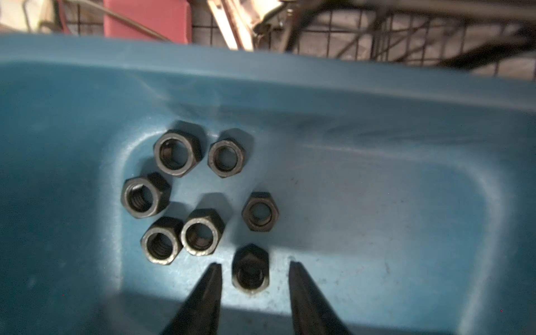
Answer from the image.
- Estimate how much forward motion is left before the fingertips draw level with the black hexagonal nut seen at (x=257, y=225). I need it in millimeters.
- 14 mm
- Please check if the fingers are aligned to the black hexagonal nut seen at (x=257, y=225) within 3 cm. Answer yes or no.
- yes
